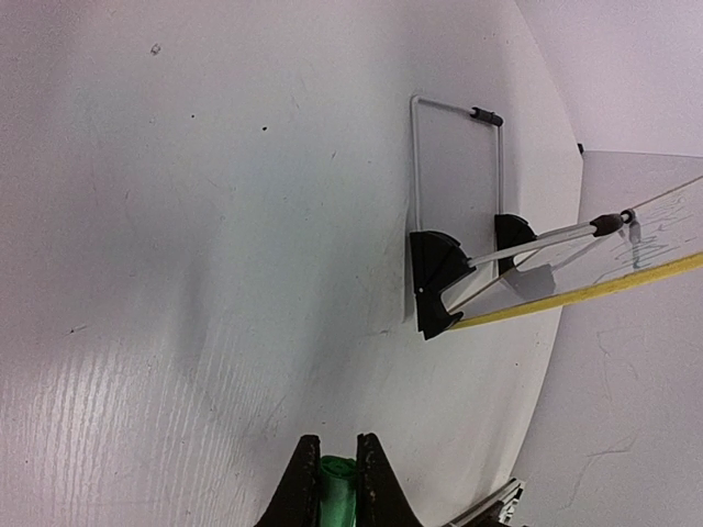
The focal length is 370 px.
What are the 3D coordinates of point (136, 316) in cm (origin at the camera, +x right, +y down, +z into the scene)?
(-8.6, 2.5, 13.9)

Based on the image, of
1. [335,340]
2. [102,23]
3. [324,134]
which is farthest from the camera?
[335,340]

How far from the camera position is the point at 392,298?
0.26 metres

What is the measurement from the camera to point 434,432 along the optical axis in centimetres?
32.9

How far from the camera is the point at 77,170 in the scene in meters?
0.12

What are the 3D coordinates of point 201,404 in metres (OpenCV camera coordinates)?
(-0.068, 0.071, 0.163)

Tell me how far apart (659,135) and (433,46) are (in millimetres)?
663

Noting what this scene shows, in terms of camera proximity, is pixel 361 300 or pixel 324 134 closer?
pixel 324 134

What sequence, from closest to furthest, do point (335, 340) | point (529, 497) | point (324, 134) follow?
point (324, 134) → point (335, 340) → point (529, 497)

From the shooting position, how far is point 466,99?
30.2cm

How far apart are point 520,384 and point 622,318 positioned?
0.29 metres

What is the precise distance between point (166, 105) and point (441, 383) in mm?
307

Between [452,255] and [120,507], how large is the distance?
9.47 inches

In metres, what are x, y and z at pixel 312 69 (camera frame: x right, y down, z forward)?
(-0.016, -0.102, 0.186)

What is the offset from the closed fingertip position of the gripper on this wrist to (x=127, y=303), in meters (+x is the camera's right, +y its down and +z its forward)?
(-0.088, -0.033, 0.042)

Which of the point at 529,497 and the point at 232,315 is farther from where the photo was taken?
the point at 529,497

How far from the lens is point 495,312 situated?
21.7cm

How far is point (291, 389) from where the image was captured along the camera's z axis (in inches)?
7.91

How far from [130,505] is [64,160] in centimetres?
16.1

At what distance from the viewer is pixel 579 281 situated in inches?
6.81

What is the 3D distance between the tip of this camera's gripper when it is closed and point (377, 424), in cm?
18.6

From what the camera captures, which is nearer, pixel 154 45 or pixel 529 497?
pixel 154 45

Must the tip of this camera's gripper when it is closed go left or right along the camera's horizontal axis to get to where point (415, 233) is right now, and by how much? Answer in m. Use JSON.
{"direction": "right", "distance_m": 0.049}

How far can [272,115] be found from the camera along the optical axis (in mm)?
173

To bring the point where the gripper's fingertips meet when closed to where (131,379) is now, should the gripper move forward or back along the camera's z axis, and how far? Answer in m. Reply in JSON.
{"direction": "forward", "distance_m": 0.044}

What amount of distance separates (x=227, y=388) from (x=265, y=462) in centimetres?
6.0

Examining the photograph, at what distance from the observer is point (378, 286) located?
0.24 metres
